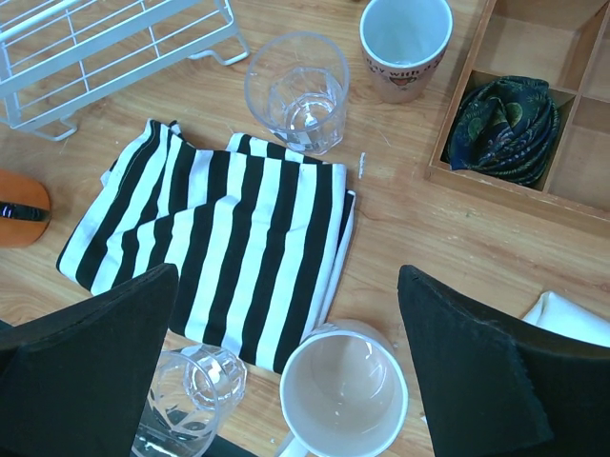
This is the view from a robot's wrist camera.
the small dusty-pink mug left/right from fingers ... 9.7 cm right
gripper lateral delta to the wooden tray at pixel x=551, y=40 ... 23.5 cm right
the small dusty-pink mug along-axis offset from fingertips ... 25.8 cm
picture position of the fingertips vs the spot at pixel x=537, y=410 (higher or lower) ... higher
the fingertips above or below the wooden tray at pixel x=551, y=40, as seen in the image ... below
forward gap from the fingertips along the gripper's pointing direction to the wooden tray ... 26.6 cm
